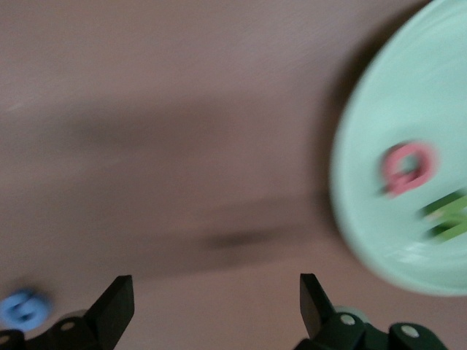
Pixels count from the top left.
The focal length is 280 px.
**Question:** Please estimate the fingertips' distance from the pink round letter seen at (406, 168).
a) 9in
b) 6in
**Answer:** b

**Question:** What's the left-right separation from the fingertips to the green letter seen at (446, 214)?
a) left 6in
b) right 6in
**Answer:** b

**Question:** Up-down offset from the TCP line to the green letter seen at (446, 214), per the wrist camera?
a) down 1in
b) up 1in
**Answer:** b

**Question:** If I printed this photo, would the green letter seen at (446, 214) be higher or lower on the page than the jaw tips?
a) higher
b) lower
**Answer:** a

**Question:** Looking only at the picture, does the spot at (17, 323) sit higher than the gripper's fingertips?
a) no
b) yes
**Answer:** a

